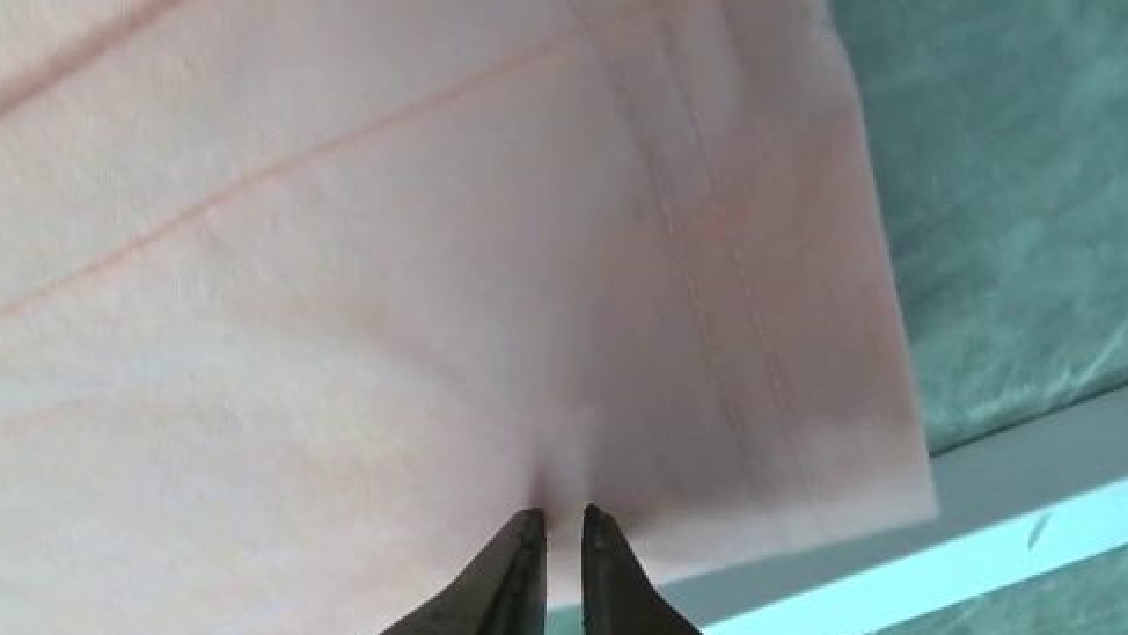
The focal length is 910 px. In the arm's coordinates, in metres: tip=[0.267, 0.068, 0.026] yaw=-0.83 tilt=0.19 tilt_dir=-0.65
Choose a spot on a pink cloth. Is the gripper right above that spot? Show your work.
Pink cloth: at (306, 223)
Where the gripper would land: (553, 485)
Error right in the picture: about -0.029 m
Error up in the picture: about 0.053 m
Picture right, in the arm's axes = (cos(yaw), sin(yaw)) = (cos(-0.83), sin(-0.83)) = (0.675, -0.738)
Picture up, in the arm's axes = (-sin(yaw), cos(yaw)) = (0.738, 0.675)
Move = error right * picture right + error up * picture up = -0.029 * (0.675, -0.738) + 0.053 * (0.738, 0.675) = (0.020, 0.057) m
Target = tip + move = (0.267, 0.068) + (0.020, 0.057) = (0.287, 0.125) m
Length of the move = sqrt(0.020^2 + 0.057^2) = 0.060 m
Lined up (within 0.02 m)? 0.060 >= 0.02, so no
